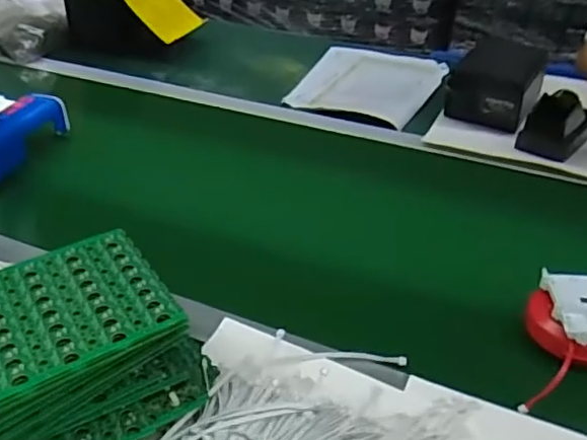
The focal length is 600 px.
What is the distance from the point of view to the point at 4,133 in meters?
0.778

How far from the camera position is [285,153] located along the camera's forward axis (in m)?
1.100

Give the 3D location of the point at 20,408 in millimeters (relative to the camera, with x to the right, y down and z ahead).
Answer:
(-168, 116, 370)

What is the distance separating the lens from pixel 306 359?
1.719 ft

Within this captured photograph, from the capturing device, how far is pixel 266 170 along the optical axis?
3.664ft

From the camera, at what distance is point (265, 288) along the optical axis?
1114 mm

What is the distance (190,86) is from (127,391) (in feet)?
2.403

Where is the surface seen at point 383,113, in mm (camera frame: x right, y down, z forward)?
(145, -172, 970)

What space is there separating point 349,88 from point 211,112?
267 millimetres

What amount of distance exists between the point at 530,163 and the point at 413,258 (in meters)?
0.241

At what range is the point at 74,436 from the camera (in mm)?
408

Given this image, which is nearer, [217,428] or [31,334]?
[31,334]

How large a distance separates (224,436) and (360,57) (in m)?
0.915

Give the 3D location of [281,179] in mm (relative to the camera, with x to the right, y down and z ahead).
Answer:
(-22, -74, 1109)

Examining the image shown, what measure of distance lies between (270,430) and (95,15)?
38.77 inches

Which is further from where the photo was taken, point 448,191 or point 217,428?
point 448,191

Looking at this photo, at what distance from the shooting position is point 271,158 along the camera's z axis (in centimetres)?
111.3

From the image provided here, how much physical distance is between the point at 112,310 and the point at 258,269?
715 mm

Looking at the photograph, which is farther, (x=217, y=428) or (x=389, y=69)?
(x=389, y=69)

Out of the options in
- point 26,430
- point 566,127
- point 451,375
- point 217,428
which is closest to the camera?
point 26,430

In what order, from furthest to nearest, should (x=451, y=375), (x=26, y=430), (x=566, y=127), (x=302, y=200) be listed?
1. (x=302, y=200)
2. (x=451, y=375)
3. (x=566, y=127)
4. (x=26, y=430)

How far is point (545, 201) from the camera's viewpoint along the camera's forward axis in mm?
913

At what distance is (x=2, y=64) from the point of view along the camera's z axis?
1.160 m
